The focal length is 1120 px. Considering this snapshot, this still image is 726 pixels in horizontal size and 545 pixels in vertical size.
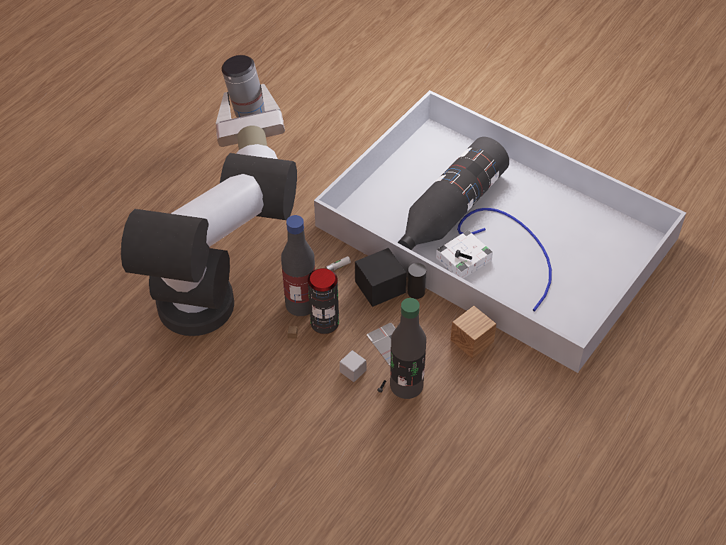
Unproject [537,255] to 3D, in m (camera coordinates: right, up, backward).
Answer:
(0.340, 0.033, -2.191)

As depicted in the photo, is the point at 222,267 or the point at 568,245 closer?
the point at 222,267

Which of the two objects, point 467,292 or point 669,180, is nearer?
point 467,292

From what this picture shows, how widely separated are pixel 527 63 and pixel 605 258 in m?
0.60

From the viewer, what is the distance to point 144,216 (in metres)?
1.85

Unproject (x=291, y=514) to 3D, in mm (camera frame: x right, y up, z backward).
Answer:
(-118, -397, -1842)

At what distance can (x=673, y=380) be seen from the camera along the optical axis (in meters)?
2.01

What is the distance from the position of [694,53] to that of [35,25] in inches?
60.79

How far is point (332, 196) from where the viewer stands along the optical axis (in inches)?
88.01

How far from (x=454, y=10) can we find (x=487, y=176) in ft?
2.06

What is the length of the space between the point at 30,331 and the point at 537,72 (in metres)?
1.25

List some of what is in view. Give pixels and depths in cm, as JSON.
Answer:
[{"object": "bottle", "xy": [408, 353], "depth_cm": 187.8}, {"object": "can", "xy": [243, 85], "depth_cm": 220.5}]

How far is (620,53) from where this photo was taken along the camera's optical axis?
2.58m

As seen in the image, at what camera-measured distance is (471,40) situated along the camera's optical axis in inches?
103.05

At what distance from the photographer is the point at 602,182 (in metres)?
2.24

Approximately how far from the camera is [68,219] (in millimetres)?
2262

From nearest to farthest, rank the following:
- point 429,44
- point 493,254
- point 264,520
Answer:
point 264,520
point 493,254
point 429,44

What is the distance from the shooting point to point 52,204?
2.29 meters
